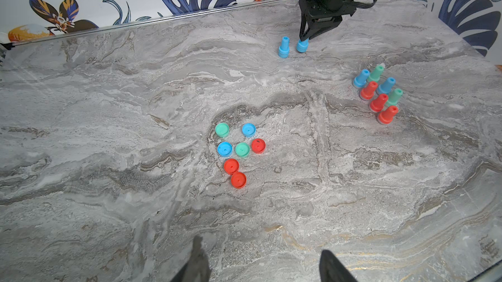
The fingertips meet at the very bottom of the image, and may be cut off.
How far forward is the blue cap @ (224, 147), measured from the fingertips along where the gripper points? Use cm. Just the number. 24.8
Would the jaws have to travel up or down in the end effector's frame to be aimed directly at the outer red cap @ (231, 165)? down
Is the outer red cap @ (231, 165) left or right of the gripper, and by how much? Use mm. 56 to the left
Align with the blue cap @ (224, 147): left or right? left
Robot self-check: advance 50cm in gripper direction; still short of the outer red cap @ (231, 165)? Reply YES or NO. NO
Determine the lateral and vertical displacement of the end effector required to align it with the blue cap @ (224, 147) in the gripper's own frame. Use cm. 7.2 to the left, then 5.5 down
